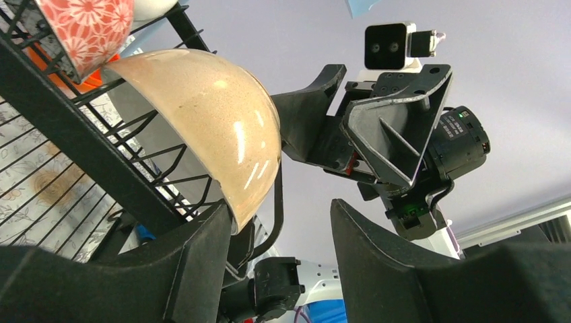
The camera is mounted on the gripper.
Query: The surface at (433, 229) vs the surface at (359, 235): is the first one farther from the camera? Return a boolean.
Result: True
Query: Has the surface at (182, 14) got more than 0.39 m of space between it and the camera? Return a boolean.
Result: False
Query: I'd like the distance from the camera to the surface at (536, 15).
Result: About 0.579 m.
